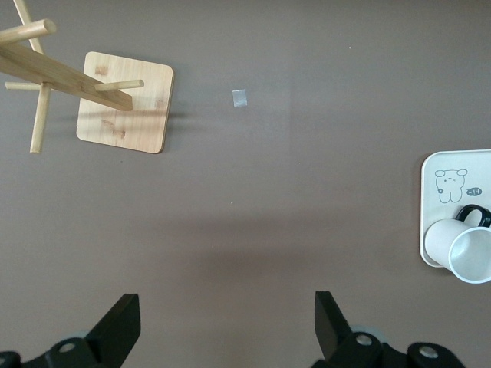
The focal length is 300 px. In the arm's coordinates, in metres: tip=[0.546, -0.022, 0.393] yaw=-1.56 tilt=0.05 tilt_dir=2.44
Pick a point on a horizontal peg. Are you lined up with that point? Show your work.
Horizontal peg: at (103, 87)
Where the gripper would land: (249, 193)
Error right in the picture ≈ -0.194 m
Error up in the picture ≈ 0.170 m
Picture right, in the arm's axes = (cos(yaw), sin(yaw)) = (cos(-1.56), sin(-1.56)) = (0.011, -1.000)
Picture up, in the arm's axes = (-sin(yaw), cos(yaw)) = (1.000, 0.011)
Move = error right × picture right + error up × picture up = -0.194 × (0.011, -1.000) + 0.170 × (1.000, 0.011) = (0.168, 0.196) m
Goal = tip + move = (0.546, -0.022) + (0.168, 0.196) = (0.714, 0.174) m
Distance to move = √(0.168² + 0.196²) = 0.258 m
Lined up (within 0.02 m)? 0.258 ≥ 0.02, so no
